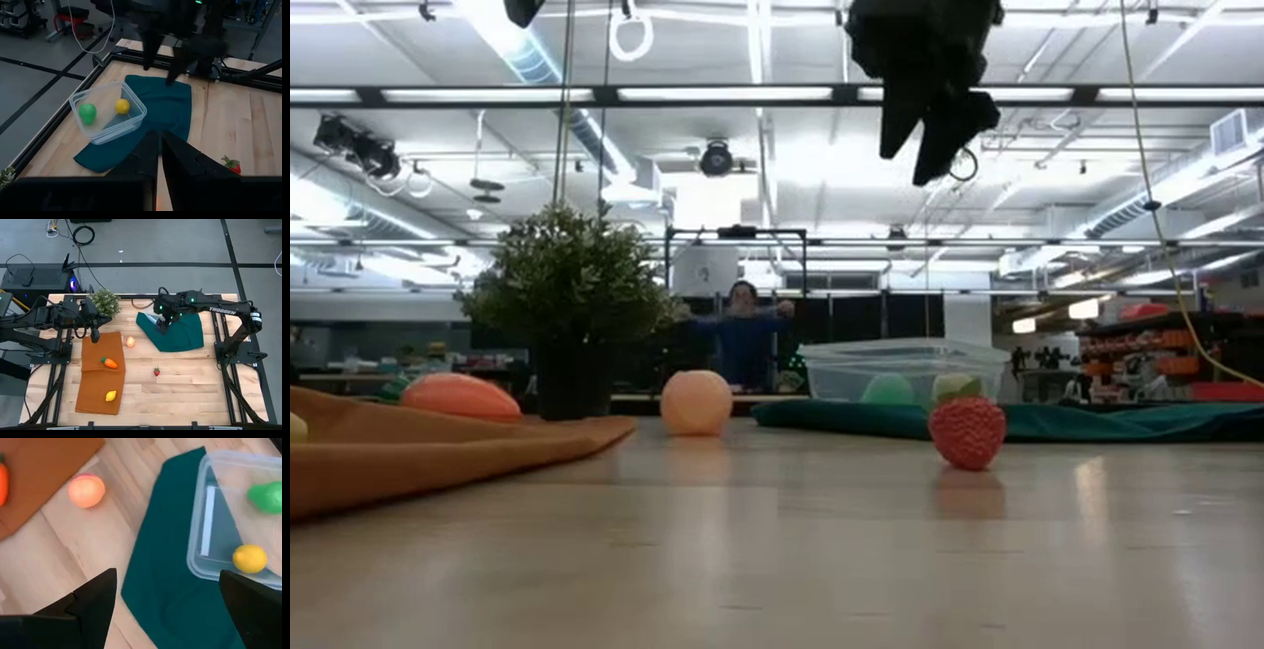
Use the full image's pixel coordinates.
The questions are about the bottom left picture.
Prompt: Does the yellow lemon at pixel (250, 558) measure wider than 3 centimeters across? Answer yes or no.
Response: Yes

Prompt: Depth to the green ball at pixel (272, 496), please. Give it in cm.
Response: I'd estimate 26.7 centimeters.

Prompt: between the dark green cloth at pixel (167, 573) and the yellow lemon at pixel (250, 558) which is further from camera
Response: The dark green cloth, it's more distant.

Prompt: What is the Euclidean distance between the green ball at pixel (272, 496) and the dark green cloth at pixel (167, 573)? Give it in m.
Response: Looks like 0.188 meters.

